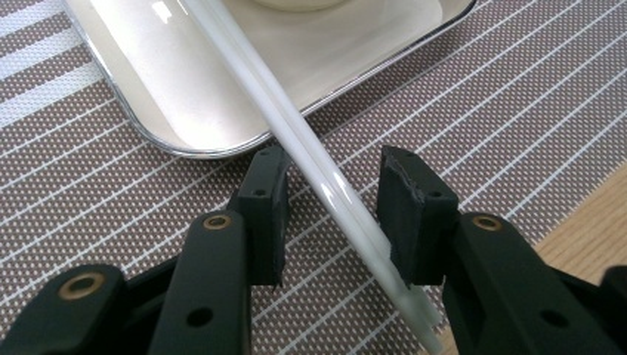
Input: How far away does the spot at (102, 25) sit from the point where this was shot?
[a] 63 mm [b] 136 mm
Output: [b] 136 mm
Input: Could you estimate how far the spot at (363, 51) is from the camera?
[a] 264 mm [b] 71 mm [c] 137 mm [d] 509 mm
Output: [c] 137 mm
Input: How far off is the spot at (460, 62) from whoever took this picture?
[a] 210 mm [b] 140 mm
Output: [b] 140 mm
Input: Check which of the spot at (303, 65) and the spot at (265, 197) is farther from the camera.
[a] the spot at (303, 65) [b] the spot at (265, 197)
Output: [a] the spot at (303, 65)
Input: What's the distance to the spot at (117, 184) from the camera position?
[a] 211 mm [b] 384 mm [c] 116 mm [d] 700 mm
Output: [c] 116 mm
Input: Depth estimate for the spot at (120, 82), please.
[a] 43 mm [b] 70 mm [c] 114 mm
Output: [c] 114 mm
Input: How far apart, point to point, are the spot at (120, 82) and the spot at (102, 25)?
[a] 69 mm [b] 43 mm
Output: [b] 43 mm
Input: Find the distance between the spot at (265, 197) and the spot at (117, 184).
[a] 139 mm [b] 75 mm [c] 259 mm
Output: [b] 75 mm
